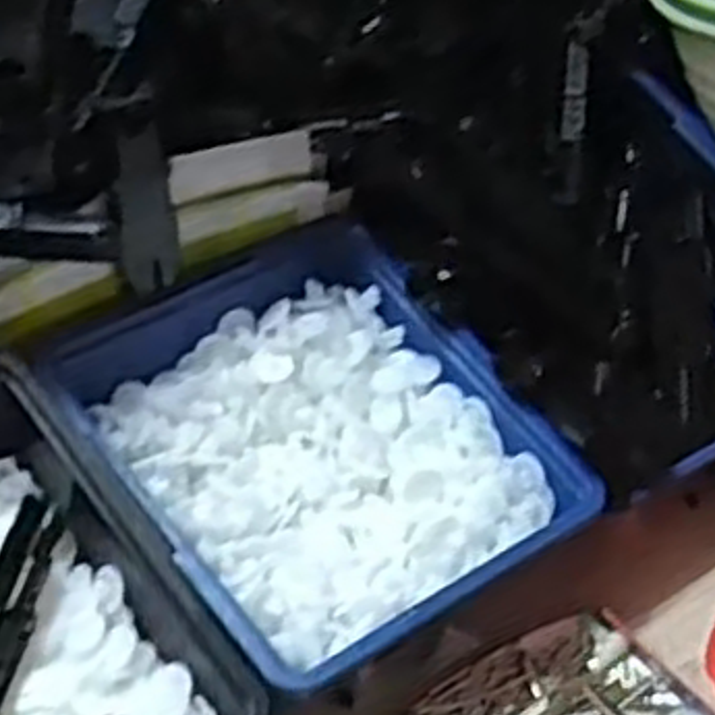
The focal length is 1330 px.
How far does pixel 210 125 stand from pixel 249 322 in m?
0.08

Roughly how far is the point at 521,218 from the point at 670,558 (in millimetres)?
157

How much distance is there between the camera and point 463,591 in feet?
1.45

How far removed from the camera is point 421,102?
550 millimetres

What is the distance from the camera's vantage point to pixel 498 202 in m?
0.57

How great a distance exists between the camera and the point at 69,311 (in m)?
0.49

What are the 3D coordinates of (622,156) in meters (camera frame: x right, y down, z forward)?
(0.111, -0.083, 0.553)

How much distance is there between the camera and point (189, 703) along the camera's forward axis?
429 millimetres

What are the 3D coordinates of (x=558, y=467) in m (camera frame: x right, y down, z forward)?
(0.074, 0.040, 0.480)

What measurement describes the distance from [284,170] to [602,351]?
5.94 inches

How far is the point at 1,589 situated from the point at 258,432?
0.11 metres

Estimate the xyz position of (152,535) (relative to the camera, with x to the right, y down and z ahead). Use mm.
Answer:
(-67, 59, 437)

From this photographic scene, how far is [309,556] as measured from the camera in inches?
18.45

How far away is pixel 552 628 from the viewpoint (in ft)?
1.60

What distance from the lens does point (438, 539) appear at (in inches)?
18.24

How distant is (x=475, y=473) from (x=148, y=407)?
0.401 ft

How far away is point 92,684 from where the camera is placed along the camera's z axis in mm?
433

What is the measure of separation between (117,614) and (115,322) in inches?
4.51
